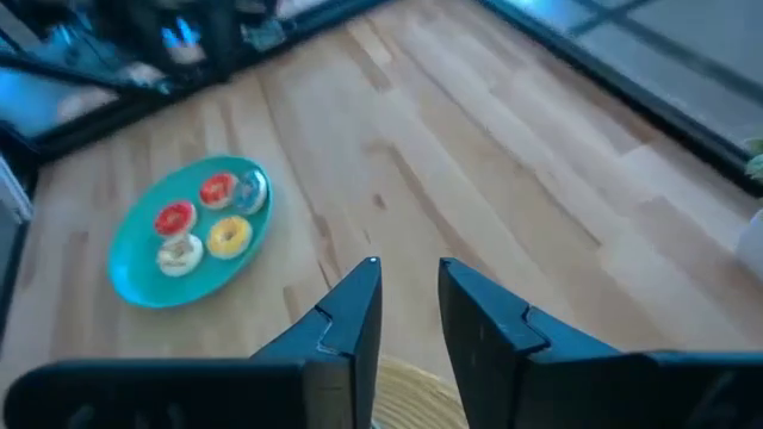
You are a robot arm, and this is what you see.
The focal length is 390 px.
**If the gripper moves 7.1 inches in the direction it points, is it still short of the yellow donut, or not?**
Yes.

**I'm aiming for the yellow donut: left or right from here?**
Left.

